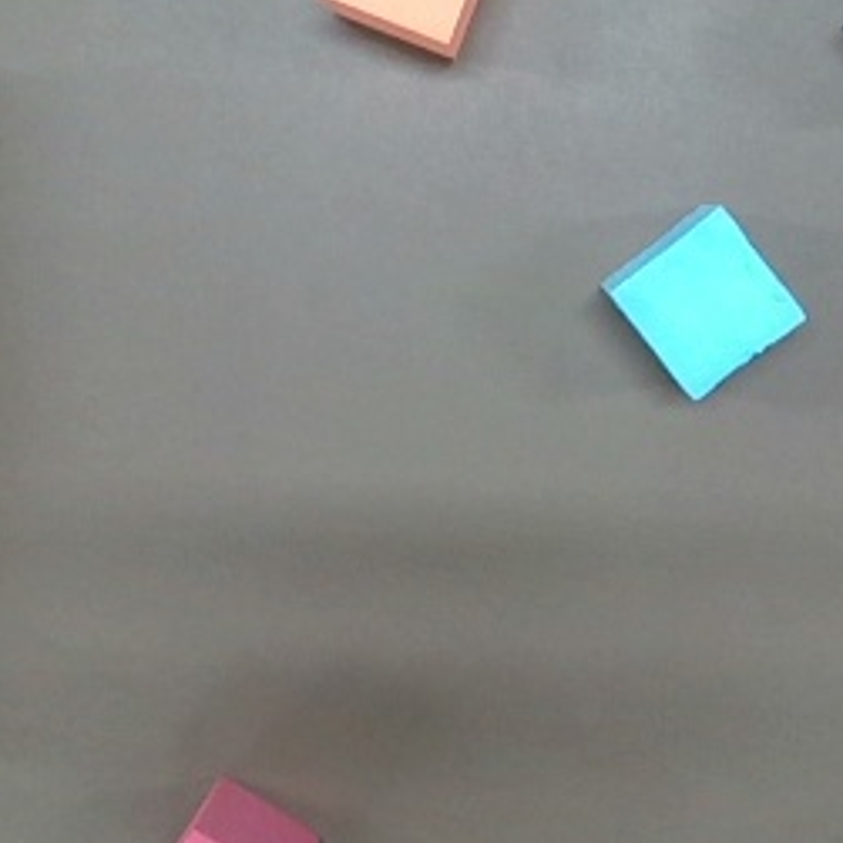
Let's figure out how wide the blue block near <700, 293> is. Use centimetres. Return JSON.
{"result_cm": 5.9}
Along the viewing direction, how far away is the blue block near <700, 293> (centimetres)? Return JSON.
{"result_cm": 54.8}
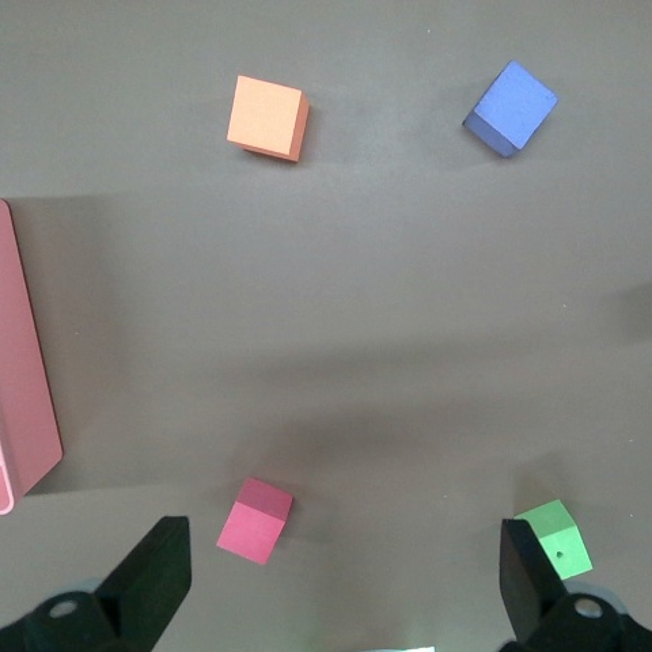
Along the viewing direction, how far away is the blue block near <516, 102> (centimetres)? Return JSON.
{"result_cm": 48.9}
